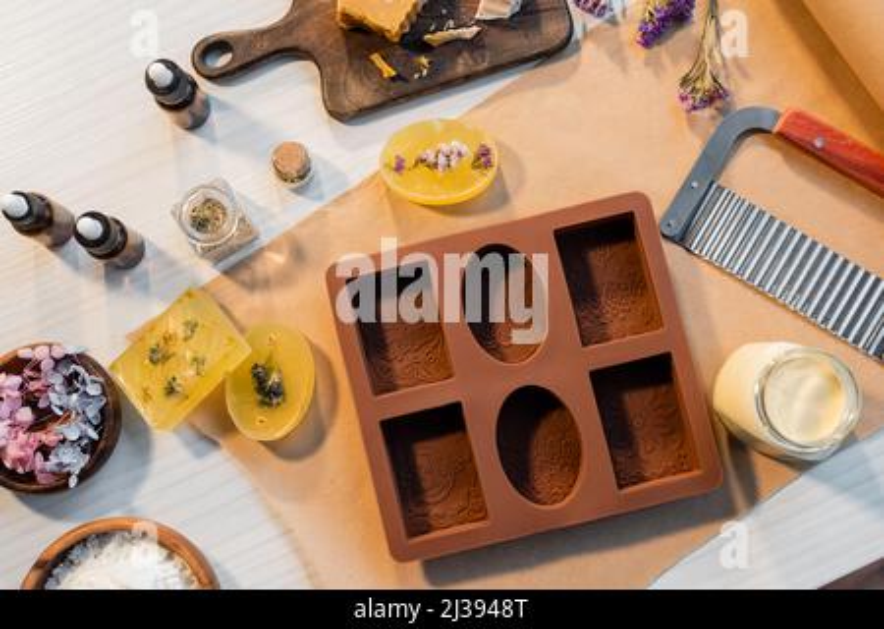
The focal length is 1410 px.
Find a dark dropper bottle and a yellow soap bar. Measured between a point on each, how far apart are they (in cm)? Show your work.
Dark dropper bottle: at (177, 93), depth ≈ 92.4 cm
Yellow soap bar: at (179, 360), depth ≈ 91.9 cm
Gap across the image ≈ 17.5 cm
Depth gap = 92.4 − 91.9 = 0.5 cm
Total distance = √(gap across the image² + depth gap²) = √(17.5² + 0.5²) = 17.5 cm
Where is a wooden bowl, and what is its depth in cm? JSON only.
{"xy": [120, 527], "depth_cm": 89.6}
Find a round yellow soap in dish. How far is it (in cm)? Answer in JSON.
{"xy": [441, 162], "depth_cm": 94.4}
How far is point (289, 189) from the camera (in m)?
0.957
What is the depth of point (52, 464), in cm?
89.9
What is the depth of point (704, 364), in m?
0.939
